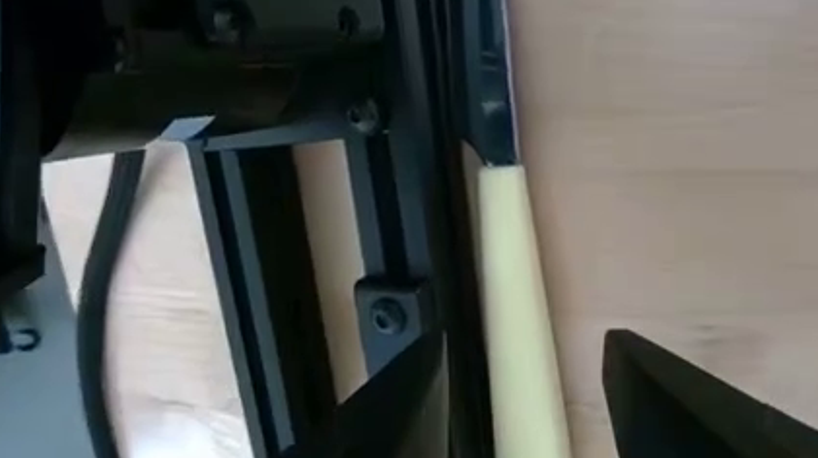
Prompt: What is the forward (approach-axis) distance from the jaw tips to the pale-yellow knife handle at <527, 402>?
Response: 36mm

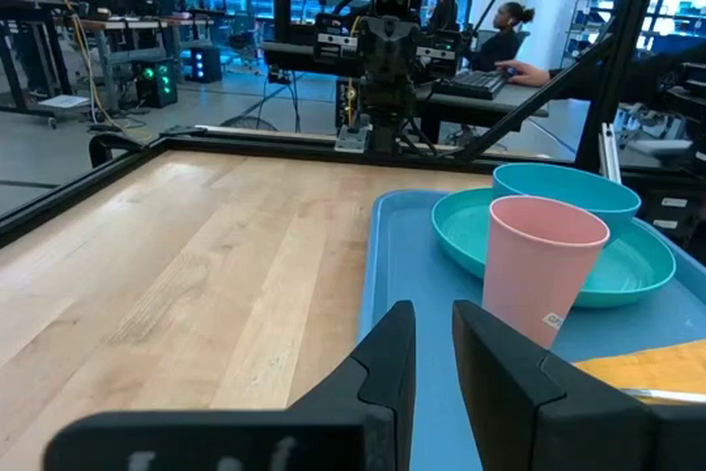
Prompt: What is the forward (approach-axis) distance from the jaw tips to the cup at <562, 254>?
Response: 155mm

